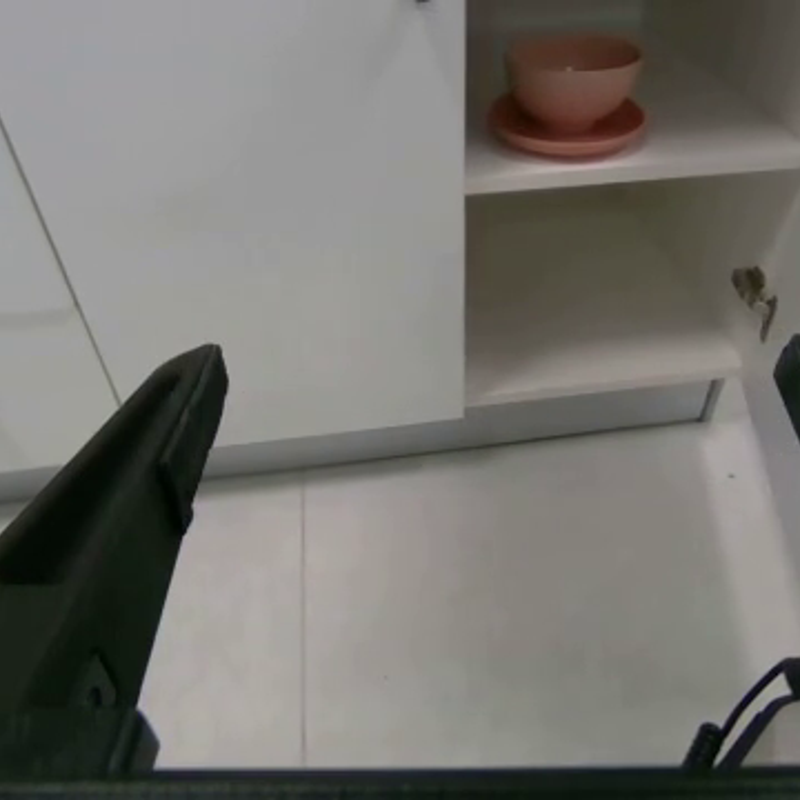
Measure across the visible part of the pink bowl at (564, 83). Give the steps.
True span ≈ 12.4 cm
Edge pixels: (512, 83), (634, 83)
Apparent span = 634 − 512 = 122 px
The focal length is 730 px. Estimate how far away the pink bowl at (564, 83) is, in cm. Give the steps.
Distance from the camera = focal length × true span / apparent span = 730 × 12.4 / 122 = 74.2 cm
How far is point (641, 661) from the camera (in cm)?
76.1
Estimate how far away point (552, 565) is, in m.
0.845
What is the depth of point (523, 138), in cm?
73.6
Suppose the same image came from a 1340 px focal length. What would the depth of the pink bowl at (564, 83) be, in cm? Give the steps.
Distance from the camera = focal length × true span / apparent span = 1340 × 12.4 / 122 = 136.2 cm
